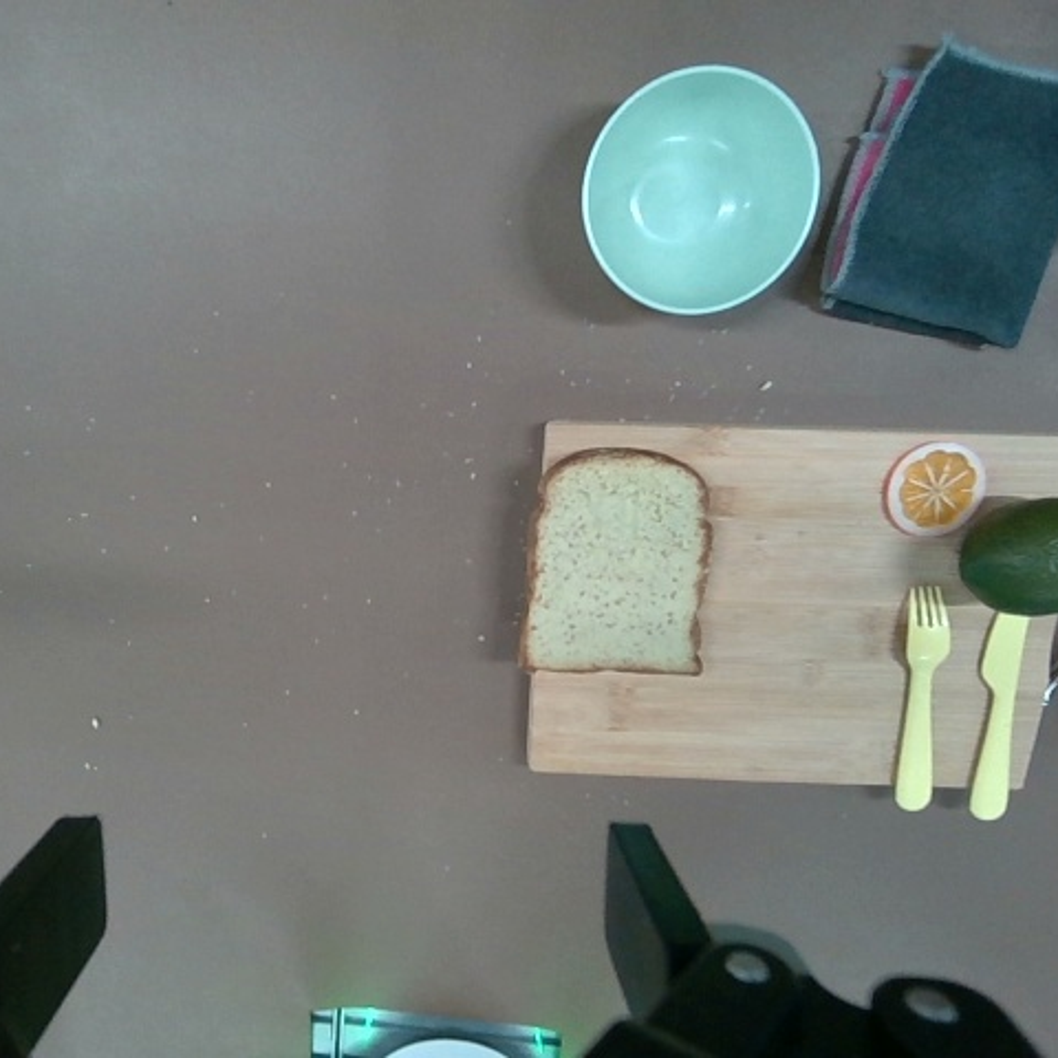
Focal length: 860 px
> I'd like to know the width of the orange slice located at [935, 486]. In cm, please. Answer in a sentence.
The width of the orange slice located at [935, 486] is 5.7 centimetres.
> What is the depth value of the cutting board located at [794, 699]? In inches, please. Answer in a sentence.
From where the picture was taken, the cutting board located at [794, 699] is about 21.7 inches away.
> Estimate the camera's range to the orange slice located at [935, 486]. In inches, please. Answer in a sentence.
Relative to the camera, the orange slice located at [935, 486] sits at a depth of 19.9 inches.
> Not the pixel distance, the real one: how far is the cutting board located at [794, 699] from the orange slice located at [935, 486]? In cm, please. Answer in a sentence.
The distance separating the cutting board located at [794, 699] and the orange slice located at [935, 486] is roughly 15.8 centimetres.
